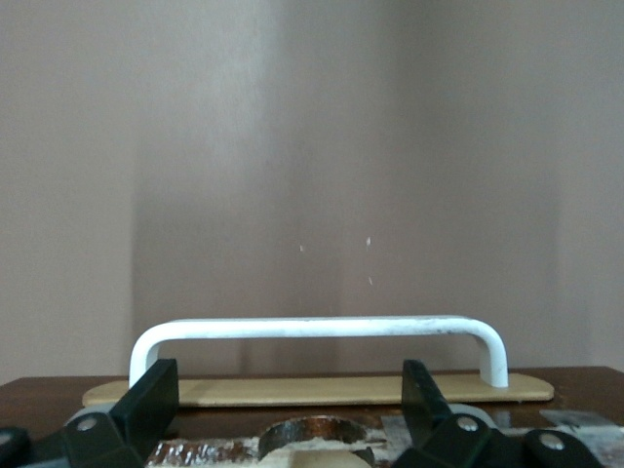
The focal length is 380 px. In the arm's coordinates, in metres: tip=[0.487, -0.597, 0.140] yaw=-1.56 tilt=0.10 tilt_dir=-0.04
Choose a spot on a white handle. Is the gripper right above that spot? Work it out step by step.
White handle: pixel (310, 327)
Spot straight below the gripper: (291, 379)
Offset right in the picture ≈ 0.008 m
Offset up in the picture ≈ 0.020 m
Picture right, in the arm's axes = (cos(yaw), sin(yaw)) = (cos(-1.56), sin(-1.56)) = (0.011, -1.000)
Picture up, in the arm's axes = (-sin(yaw), cos(yaw)) = (1.000, 0.011)
Move = offset right · picture right + offset up · picture up = 0.008 · (0.011, -1.000) + 0.020 · (1.000, 0.011) = (0.020, -0.008) m
New position = tip + move = (0.487, -0.597) + (0.020, -0.008) = (0.507, -0.605) m
Distance to move = √(0.020² + (-0.008)²) = 0.022 m
Lined up (within 0.02 m)? 0.022 ≥ 0.02, so no
